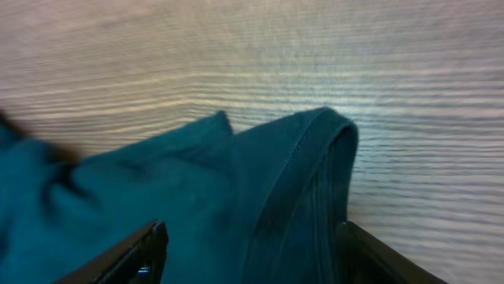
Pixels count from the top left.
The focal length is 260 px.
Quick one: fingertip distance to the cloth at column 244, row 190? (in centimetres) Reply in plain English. roughly 6.1 cm
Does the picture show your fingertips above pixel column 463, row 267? Yes.
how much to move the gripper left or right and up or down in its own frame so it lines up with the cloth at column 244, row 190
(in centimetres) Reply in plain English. It's 0.3 cm to the left and 2.1 cm down in the gripper's frame.
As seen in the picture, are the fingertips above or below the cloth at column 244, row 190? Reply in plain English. In the picture, the fingertips are below the cloth at column 244, row 190.
